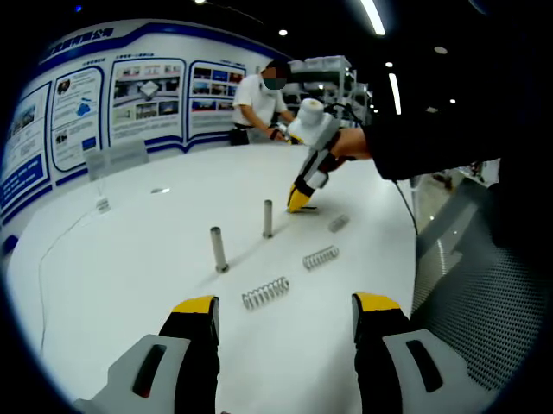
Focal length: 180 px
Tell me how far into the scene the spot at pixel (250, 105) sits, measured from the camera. 1276 mm
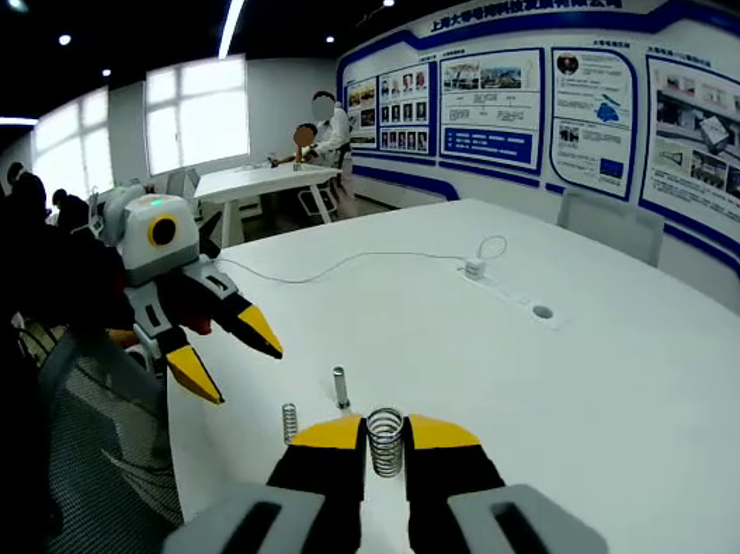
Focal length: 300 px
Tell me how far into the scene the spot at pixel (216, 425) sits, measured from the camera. 285 mm
